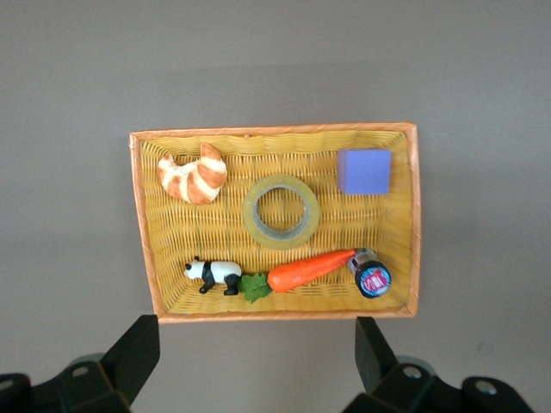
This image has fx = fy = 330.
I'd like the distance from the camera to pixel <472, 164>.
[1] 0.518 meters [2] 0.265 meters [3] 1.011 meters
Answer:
[1]
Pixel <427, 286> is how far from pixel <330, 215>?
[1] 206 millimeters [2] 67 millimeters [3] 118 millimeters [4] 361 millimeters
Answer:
[1]
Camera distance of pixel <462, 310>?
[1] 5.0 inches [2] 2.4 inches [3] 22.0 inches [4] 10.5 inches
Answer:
[3]
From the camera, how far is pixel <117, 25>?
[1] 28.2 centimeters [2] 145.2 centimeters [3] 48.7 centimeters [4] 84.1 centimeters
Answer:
[3]
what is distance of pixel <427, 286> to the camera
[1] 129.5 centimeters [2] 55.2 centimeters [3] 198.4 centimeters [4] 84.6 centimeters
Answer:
[2]
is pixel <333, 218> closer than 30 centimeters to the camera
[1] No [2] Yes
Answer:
[1]
